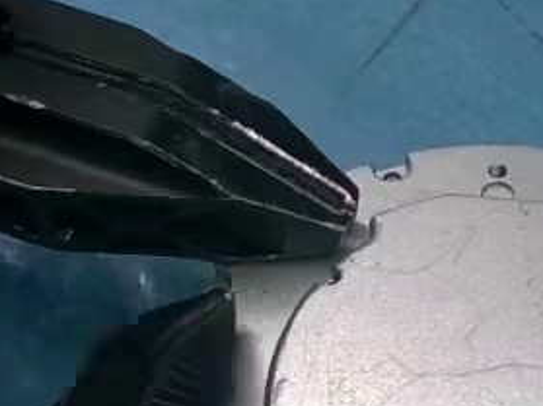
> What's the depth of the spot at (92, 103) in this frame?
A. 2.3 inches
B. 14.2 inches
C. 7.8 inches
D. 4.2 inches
D
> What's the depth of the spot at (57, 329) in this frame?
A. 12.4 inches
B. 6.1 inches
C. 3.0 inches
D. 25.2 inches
B
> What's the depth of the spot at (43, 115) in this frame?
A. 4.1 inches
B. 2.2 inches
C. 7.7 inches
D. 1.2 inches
A
